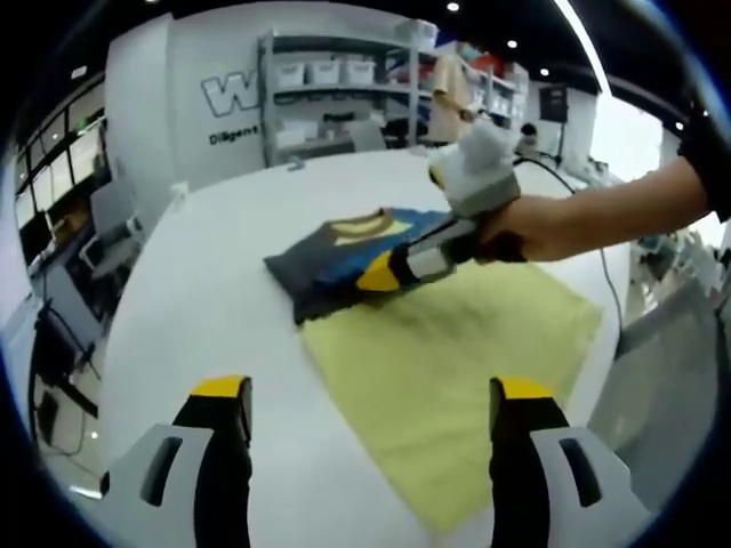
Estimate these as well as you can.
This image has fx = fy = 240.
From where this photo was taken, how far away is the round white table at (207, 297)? 29.1 centimetres
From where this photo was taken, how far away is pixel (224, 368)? 20.9 centimetres
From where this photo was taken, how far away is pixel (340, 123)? 247.7 centimetres
